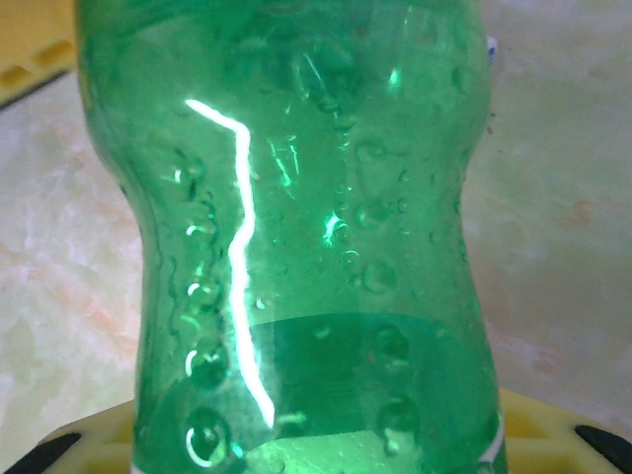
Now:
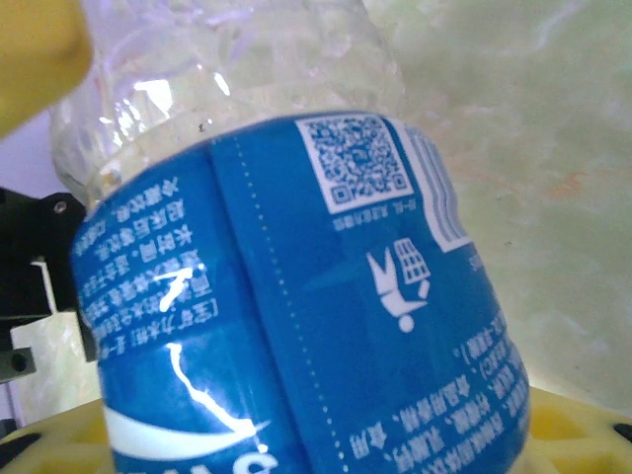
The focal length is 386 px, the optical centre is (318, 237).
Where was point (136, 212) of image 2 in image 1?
out of view
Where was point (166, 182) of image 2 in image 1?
out of view
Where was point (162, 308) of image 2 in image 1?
out of view
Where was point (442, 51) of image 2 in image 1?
out of view
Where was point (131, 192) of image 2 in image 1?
out of view
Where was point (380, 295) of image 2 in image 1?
out of view
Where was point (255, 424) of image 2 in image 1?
moved
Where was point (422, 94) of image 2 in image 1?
out of view
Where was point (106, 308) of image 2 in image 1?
moved
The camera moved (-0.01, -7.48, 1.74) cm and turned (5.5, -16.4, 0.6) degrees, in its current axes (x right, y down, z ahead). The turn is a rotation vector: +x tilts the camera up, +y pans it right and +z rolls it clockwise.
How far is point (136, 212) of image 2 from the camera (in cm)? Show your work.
Same point in image 1: out of view, so can't triangulate
Depth by eye ≈ 5.0 cm
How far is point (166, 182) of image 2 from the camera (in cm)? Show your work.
Same point in image 1: out of view, so can't triangulate
Depth by eye ≈ 4.9 cm
